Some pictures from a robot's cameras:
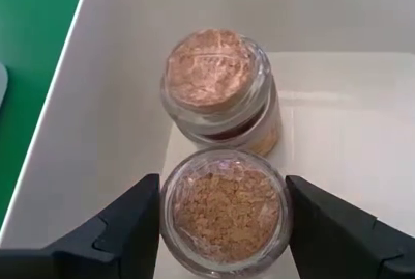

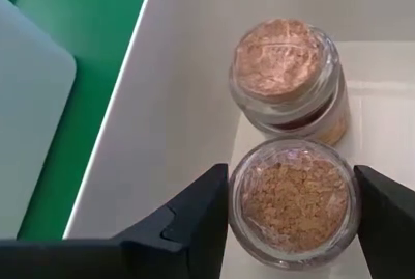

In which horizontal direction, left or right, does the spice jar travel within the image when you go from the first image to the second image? right
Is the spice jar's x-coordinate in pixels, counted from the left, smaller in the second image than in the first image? no
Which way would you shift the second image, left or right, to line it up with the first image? left
